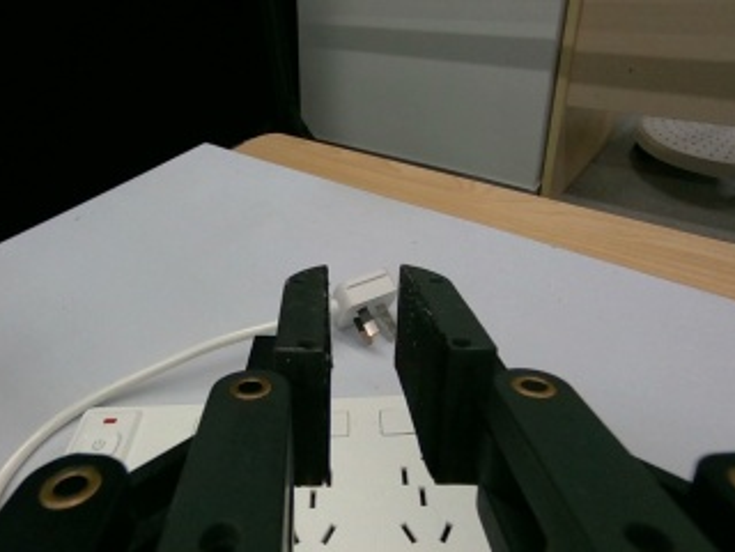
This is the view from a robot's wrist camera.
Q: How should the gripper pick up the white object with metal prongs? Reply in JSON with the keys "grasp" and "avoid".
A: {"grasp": "hold the white plastic body firmly from its sides", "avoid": "squeezing the metal prongs or pulling on the cable"}
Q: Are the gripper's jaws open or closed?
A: The gripper's jaws are open, with a gap between them.
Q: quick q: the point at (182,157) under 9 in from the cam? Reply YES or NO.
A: NO
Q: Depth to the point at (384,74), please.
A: approx. 59.3 in
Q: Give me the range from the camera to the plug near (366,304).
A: approx. 11.4 in
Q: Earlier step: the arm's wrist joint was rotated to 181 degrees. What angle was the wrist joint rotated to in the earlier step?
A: The wrist joint was rotated to 181 degrees.
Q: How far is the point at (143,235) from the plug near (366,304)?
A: approx. 9.3 in
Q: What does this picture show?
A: A black two-fingered gripper reaches over a white tabletop where a white plug with a cable lies beyond a white power strip.
